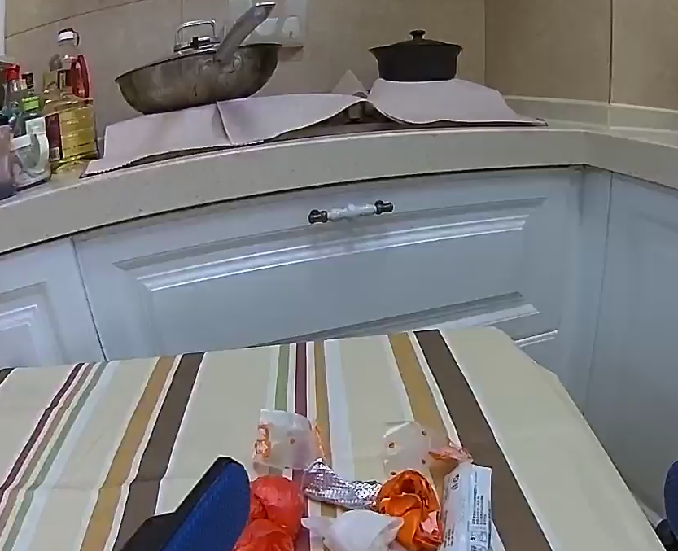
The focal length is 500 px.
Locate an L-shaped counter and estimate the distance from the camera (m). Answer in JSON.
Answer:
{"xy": [539, 146], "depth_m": 0.718}

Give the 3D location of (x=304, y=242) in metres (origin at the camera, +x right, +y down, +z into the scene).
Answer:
(-0.049, -0.047, 0.706)

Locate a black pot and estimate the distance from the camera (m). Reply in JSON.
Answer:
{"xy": [415, 57], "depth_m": 0.904}

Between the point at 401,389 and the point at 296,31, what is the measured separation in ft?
3.00

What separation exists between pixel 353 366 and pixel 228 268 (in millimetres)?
257

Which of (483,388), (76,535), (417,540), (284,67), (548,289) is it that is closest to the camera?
(417,540)

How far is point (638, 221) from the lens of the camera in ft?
2.21

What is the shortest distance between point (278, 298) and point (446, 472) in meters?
0.43

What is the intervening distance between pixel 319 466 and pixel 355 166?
429 mm

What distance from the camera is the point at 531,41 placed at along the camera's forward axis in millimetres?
1026

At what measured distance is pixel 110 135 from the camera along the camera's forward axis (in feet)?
2.46

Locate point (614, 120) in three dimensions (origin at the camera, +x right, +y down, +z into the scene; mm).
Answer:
(507, -313, 824)

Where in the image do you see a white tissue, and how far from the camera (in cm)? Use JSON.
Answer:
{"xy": [360, 533], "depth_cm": 26.9}

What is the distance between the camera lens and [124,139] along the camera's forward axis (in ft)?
2.44

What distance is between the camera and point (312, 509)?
1.122 feet

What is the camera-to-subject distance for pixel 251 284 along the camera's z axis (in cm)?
70.4

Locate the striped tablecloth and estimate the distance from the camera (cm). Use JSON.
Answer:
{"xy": [50, 432], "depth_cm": 46.3}

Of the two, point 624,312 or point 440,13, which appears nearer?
point 624,312

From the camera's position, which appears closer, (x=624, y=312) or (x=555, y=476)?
(x=555, y=476)

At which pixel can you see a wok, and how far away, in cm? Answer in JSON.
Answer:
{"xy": [197, 77], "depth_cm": 75.9}

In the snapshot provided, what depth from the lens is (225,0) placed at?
1051 mm

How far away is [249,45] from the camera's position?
2.537ft
